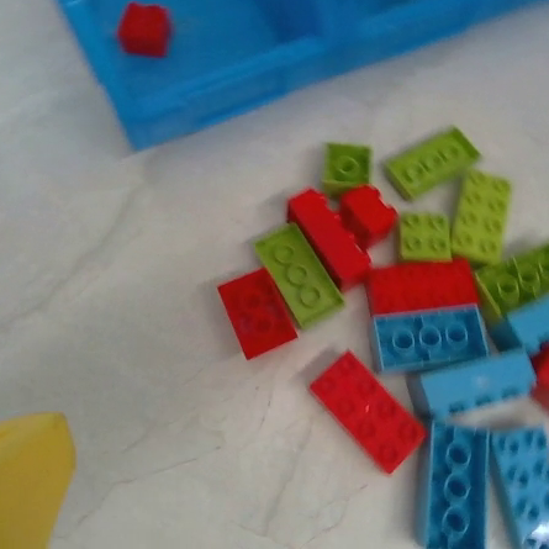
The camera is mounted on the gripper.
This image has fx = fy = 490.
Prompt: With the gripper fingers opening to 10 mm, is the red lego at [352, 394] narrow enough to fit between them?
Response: Nope.

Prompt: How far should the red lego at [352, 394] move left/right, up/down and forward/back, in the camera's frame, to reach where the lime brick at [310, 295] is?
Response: 23 mm to the left; 53 mm up; 30 mm forward.

